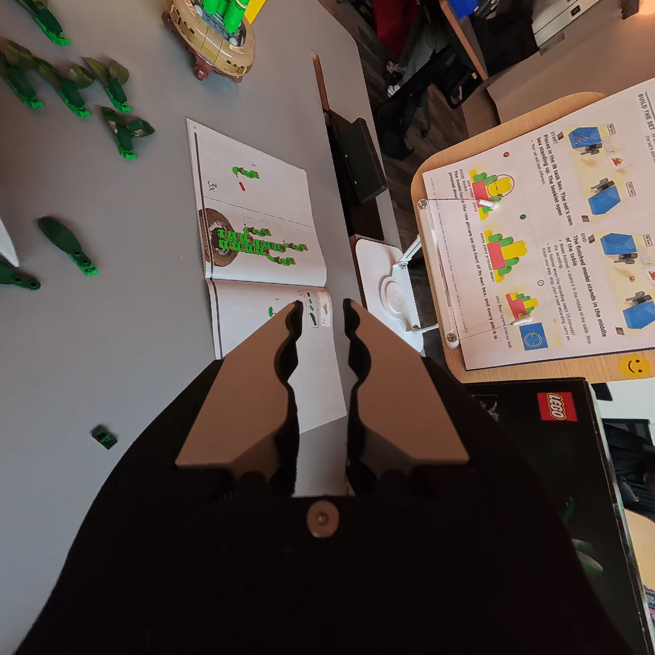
**Compute the depth difference, pixel (191, 205) minus pixel (279, 561). Answer in centimeters. Reply in plain English.**
The depth gap between pixel (279, 561) and the farther pixel (191, 205) is 26.2 cm.

**Pixel (371, 284) vs pixel (583, 348), which is nearer the lens? Reply in plain English.**
Of pixel (371, 284) and pixel (583, 348), the shallower in depth is pixel (583, 348).

**Estimate the camera's range to pixel (555, 382). Answer in centimeters. Reply in plain English.**
Pixel (555, 382) has a depth from the camera of 25.4 cm.

**Checking: how far is pixel (23, 137) from my camera right now, in centimeters? Reply in plain English.**
Seen from the camera, pixel (23, 137) lies at a depth of 22.3 cm.

**dist pixel (555, 382) to pixel (279, 561), in centimeters? Reply in plain English.**
The distance from pixel (555, 382) to pixel (279, 561) is 30.3 cm.

**How far away does pixel (43, 345) sit from the point where this was shot, in centimeters? Reply in plain English.**
Pixel (43, 345) is at a depth of 20.7 cm.

**Please determine how far apart pixel (371, 284) and pixel (43, 345) are. Answer in centimeters. Reply in plain English.**
The distance of pixel (371, 284) from pixel (43, 345) is about 42.7 cm.

